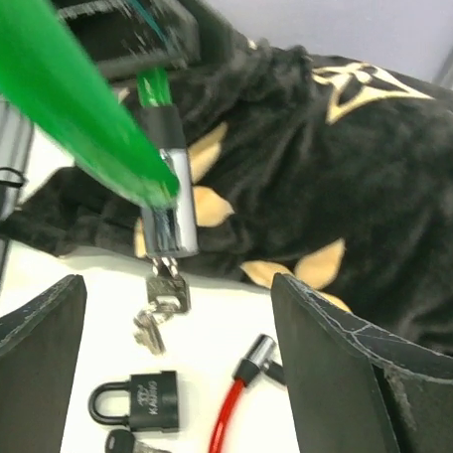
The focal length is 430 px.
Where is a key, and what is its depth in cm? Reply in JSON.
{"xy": [122, 446], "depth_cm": 40.0}
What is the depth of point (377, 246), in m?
0.442
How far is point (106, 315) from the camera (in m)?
0.495
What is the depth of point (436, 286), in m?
0.431
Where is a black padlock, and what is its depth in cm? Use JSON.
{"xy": [152, 386], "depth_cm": 42.1}
